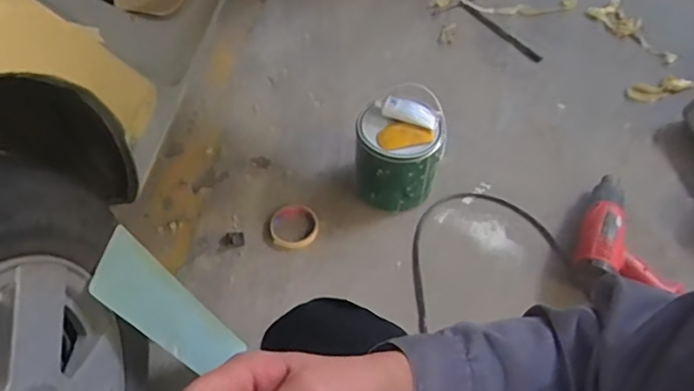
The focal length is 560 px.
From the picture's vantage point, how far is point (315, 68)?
1.516 metres

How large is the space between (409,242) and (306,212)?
0.203 m

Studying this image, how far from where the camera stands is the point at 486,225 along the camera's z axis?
1.099 m

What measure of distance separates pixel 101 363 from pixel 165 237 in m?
0.397

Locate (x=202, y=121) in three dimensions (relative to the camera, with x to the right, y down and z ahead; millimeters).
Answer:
(-319, -163, 1227)

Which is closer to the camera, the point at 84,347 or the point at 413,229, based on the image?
the point at 84,347

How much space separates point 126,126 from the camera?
25.57 inches

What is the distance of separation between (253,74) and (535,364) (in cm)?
102.7

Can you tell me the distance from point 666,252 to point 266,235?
0.766 metres

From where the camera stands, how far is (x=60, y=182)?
55.5 centimetres

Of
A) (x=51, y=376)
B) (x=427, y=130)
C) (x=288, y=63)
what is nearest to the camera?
(x=51, y=376)

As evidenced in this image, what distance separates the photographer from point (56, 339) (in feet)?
1.880

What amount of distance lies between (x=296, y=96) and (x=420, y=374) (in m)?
0.987

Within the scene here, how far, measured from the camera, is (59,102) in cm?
64.1

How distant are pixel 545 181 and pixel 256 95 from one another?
726 millimetres

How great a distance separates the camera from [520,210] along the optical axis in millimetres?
1125

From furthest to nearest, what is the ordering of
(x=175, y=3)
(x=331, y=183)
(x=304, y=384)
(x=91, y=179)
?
1. (x=331, y=183)
2. (x=175, y=3)
3. (x=91, y=179)
4. (x=304, y=384)

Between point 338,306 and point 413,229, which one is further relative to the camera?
point 413,229

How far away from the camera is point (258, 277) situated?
102.2cm

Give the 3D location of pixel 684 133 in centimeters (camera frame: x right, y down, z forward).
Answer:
(73.3, -13.3, 120.6)

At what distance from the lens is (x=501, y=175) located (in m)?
1.386

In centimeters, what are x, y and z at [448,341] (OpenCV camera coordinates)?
(7.2, 10.3, 39.3)
